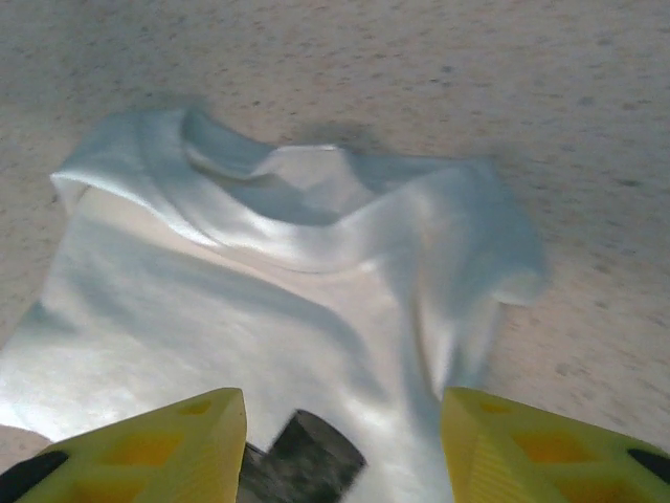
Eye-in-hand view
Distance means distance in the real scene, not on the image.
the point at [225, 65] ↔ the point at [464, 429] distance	24.4 centimeters
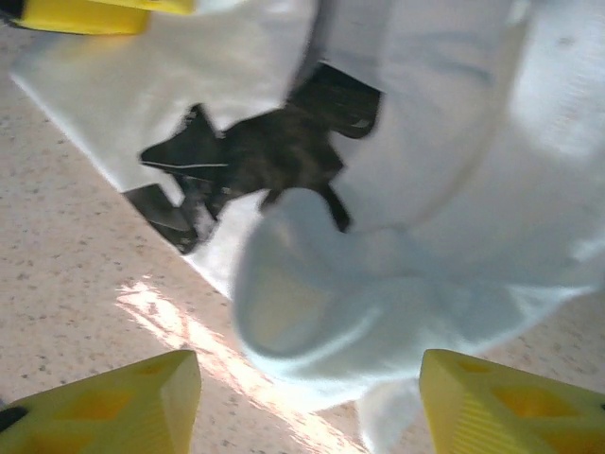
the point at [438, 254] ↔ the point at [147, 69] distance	18.8 centimeters
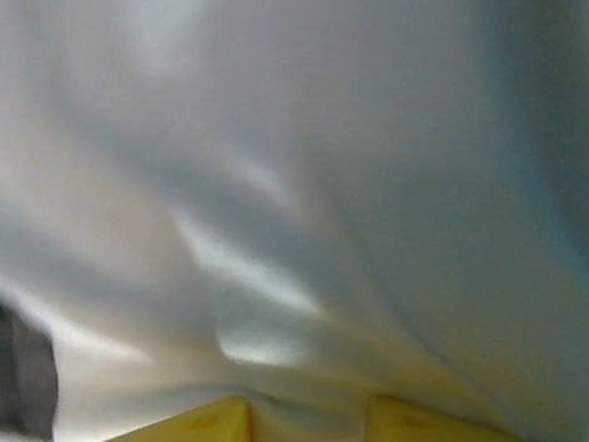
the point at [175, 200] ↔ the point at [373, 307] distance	4.0 centimeters
